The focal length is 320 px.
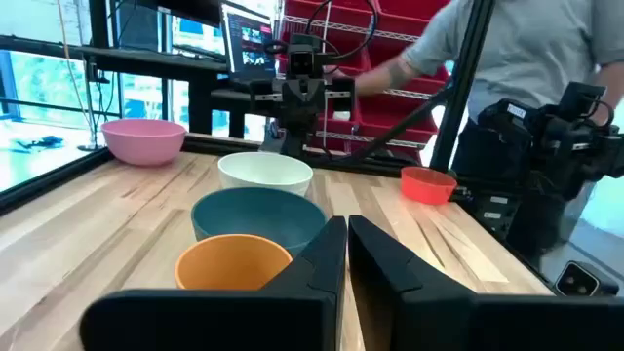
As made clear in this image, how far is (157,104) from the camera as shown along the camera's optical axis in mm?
3193

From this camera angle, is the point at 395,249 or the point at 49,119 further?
the point at 49,119

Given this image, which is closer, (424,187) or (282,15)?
(424,187)

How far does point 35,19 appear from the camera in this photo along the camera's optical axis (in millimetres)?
2753

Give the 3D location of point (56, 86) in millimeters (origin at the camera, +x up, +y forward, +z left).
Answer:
(906, 3047, 2527)

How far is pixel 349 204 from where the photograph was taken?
1.971 feet

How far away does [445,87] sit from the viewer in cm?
77.4

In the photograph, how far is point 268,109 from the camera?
0.582 metres

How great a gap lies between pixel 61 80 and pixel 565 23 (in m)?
3.858

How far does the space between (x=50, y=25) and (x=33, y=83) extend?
0.617m

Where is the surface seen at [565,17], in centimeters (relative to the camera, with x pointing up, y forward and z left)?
(39.1, 75.4, -60.4)

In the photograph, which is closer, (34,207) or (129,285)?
(129,285)

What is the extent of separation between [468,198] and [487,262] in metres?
0.386

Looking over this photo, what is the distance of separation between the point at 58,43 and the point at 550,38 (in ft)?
12.104

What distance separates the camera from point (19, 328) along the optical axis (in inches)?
10.26

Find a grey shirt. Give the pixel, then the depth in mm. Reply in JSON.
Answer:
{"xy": [526, 49], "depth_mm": 802}

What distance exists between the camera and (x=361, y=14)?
199.0 centimetres

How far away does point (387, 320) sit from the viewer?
6.4 centimetres
